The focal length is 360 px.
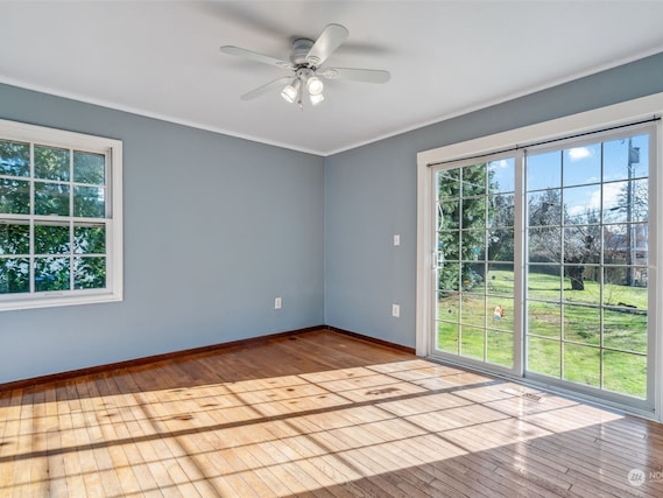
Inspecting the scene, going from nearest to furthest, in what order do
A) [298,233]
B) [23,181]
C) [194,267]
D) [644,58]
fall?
[644,58] → [23,181] → [194,267] → [298,233]

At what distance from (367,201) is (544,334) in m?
2.37

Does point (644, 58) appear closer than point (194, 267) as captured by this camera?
Yes

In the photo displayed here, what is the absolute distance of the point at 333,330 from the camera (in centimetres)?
489

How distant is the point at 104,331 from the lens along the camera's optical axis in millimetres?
3384

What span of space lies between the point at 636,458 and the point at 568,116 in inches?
90.6

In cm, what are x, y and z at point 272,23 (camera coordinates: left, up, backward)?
(34, 131, -213)

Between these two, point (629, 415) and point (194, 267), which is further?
point (194, 267)

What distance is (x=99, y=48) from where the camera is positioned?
2.44 m

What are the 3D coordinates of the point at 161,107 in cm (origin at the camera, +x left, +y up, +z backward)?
(160, 133, -347)

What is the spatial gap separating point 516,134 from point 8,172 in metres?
4.19

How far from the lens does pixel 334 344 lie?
429cm

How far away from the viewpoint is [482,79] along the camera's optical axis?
2.77 m

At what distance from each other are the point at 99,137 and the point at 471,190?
348cm

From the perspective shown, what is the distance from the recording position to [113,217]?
3.44 meters

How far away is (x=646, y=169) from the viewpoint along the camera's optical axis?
2.42m

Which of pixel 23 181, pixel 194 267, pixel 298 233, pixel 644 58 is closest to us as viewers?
pixel 644 58

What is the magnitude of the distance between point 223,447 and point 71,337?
2002mm

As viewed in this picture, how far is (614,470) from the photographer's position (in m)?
1.84

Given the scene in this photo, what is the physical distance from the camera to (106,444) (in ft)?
7.04

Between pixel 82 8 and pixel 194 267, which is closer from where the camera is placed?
pixel 82 8

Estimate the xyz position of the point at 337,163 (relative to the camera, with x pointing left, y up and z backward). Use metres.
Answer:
(-0.09, 1.14, -4.87)

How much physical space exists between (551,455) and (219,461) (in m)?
1.83
